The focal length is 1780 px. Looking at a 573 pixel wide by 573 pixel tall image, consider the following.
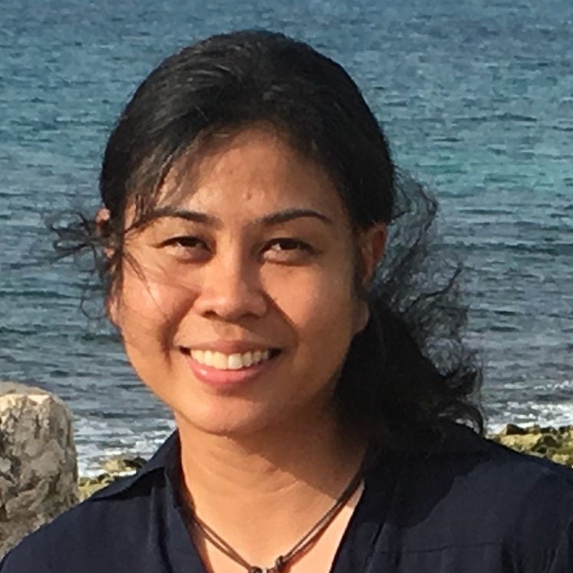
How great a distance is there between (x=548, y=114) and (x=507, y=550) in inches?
1083

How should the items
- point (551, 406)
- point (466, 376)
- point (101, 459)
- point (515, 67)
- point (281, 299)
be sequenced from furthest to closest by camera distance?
point (515, 67) → point (551, 406) → point (101, 459) → point (466, 376) → point (281, 299)

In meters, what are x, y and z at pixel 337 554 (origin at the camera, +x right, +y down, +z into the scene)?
(0.08, 0.42, 2.79)

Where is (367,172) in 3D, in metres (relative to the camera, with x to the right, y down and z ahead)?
(0.13, -0.18, 2.76)

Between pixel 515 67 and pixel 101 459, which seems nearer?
pixel 101 459

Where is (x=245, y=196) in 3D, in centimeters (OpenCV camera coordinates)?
(-6, -13, 264)

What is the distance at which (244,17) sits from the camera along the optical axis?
159 ft

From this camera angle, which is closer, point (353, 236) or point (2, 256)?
point (353, 236)

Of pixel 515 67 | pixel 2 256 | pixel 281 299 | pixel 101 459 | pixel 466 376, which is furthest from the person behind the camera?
pixel 515 67

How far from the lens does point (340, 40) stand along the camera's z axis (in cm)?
4280

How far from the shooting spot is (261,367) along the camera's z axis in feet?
8.79

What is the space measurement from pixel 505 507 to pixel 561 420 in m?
7.82

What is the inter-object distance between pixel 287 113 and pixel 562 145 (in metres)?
23.8

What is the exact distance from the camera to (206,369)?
2702mm

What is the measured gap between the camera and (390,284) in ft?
10.3

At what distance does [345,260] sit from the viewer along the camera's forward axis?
272 cm

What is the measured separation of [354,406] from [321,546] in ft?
0.83

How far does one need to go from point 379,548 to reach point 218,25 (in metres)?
44.3

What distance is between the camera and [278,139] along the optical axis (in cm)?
266

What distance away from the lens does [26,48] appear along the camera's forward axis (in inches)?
1661

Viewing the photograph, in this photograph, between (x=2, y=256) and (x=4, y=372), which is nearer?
(x=4, y=372)

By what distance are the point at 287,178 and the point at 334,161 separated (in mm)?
90

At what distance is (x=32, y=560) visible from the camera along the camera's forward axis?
2927 mm
